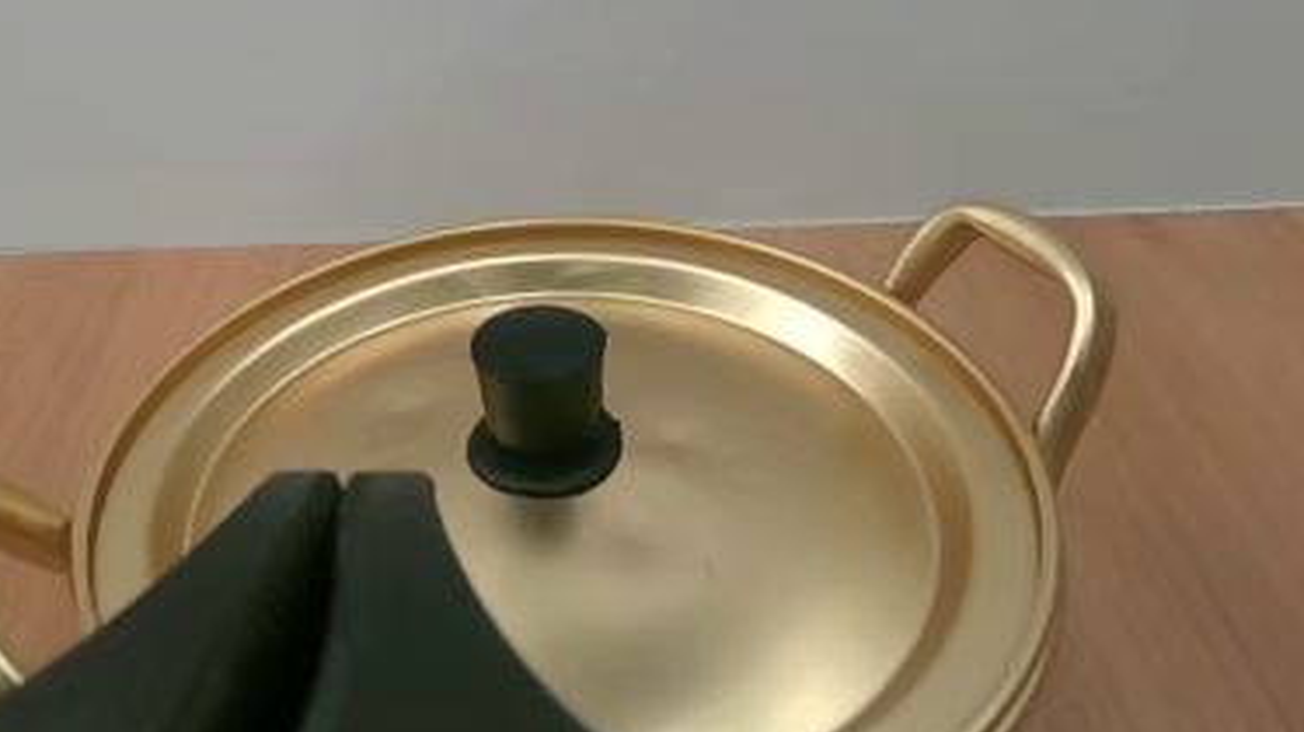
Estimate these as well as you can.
If the lid is tapped gently on its right side as the camera sees it, so it shifts a bit, are the black knob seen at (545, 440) and the lid closer together or further apart afterwards?
Answer:
closer together
In a pixel editor, which arrow, right or left, would you hold to drag a marker placed on the lid over to the black knob?
Answer:
left
